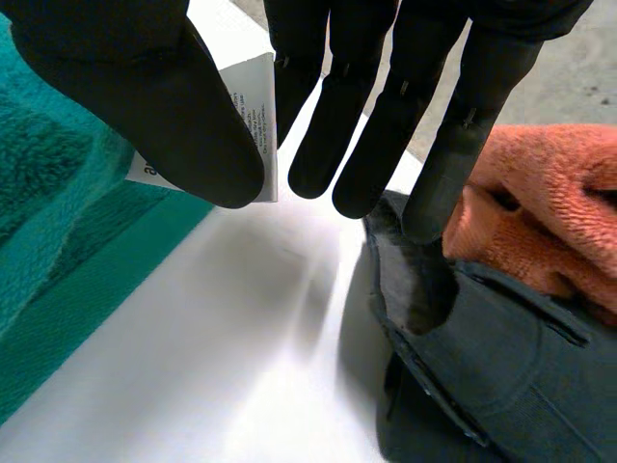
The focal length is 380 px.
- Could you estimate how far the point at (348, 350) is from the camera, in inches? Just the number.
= 7.8
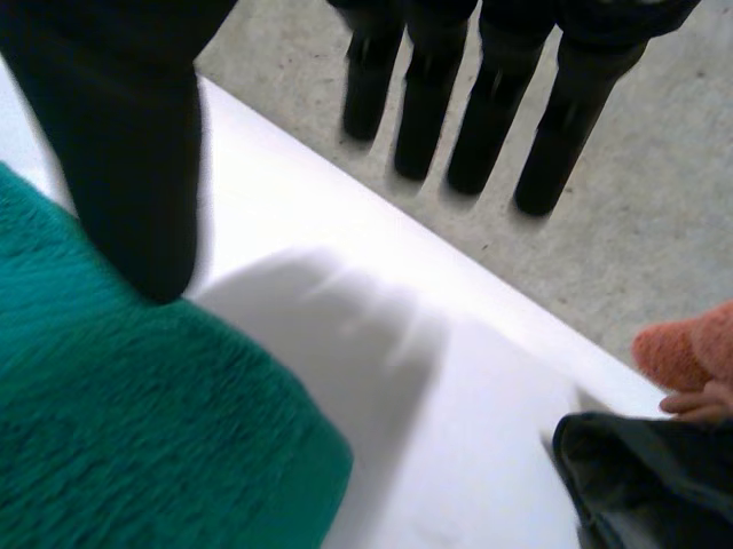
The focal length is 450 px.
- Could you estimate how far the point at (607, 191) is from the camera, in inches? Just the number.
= 16.9
